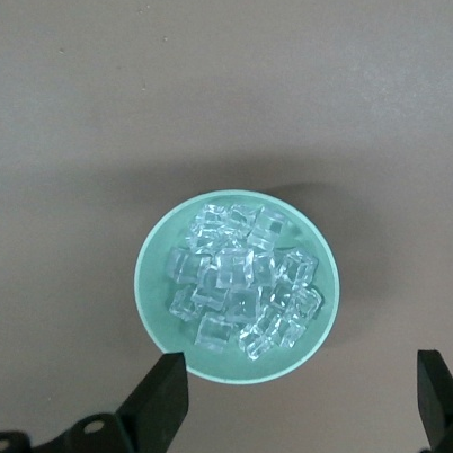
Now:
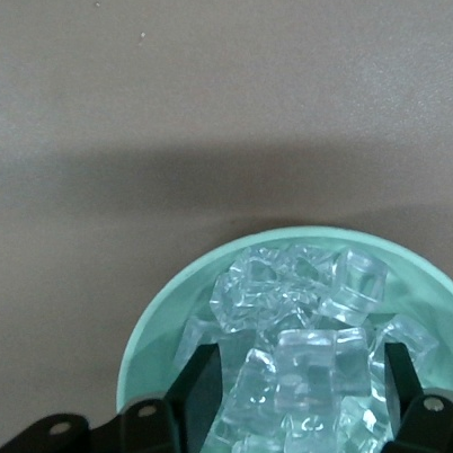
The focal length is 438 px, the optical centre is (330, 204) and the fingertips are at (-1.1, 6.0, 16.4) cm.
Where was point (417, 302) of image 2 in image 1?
[306, 239]
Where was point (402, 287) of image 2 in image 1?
[297, 230]
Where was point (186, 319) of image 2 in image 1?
[171, 247]
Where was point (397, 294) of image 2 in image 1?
[294, 233]
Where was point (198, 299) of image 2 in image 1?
[178, 235]
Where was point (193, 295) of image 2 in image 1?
[174, 231]
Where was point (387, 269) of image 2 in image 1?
[288, 220]
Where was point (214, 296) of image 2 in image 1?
[187, 234]
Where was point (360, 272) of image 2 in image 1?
[271, 220]
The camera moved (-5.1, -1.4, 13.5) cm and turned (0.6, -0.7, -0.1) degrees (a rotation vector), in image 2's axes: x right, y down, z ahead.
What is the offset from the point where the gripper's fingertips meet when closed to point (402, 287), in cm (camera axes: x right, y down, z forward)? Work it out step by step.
Same point in image 1: (297, 230)
Lens distortion: small
Without the rotation = (297, 230) rotated by (-0.6, 0.7, 0.1) degrees = (302, 235)
Disparity in x = 302 - 402 = -100 px
Pixels from centre = 302 - 330 = -28 px
Depth = (focal length * move right - pixels from centre * move ahead) / disparity = (438 * (-5.1) - (-28) * 13.5) / (-100) = (-2233.8 - (-378)) / (-100) = -1855.8 / (-100) = 18.6 cm
Right of the camera = (x - centre x) * depth / focal length = (402 - 330) * 18.6 / 438 = 3.1 cm
Down from the camera = (y - centre y) * depth / focal length = (287 - 204) * 18.6 / 438 = 3.5 cm
Offset = (right, down, depth) - fingertips = (3.1, 3.5, 18.6) - (-1.1, 6.0, 16.4) = (4.2, -2.5, 2.2) cm
Is that point where the fingertips would close? no
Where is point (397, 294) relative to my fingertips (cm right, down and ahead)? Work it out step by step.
Same point in image 1: (294, 233)
Lens distortion: small
Without the rotation = (294, 233) rotated by (-0.6, 0.7, 0.1) degrees = (299, 238)
Disparity in x = 299 - 397 = -98 px
Pixels from centre = 299 - 330 = -31 px
Depth = (focal length * move right - pixels from centre * move ahead) / disparity = (438 * (-5.1) - (-31) * 13.5) / (-98) = (-2233.8 - (-418.5)) / (-98) = -1815.3 / (-98) = 18.5 cm
Right of the camera = (x - centre x) * depth / focal length = (397 - 330) * 18.5 / 438 = 2.8 cm
Down from the camera = (y - centre y) * depth / focal length = (294 - 204) * 18.5 / 438 = 3.8 cm
Offset = (right, down, depth) - fingertips = (2.8, 3.8, 18.5) - (-1.1, 6.0, 16.4) = (3.9, -2.2, 2.1) cm
Is that point where the fingertips would close? no
